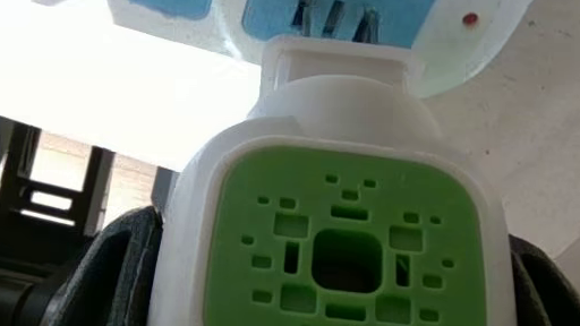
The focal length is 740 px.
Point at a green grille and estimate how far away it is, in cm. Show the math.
Pixel: (346, 265)
Edges: (210, 256), (484, 289)
Size in the image = √((484 − 210)² + (289 − 256)²) = 276 px
Physical size ≈ 3.8 cm
Depth = focal length × physical size / size in the image = 740 × 3.8 / 276 = 10.2 cm
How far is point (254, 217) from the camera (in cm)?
10.3
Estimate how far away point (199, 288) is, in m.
0.100
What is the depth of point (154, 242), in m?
0.119
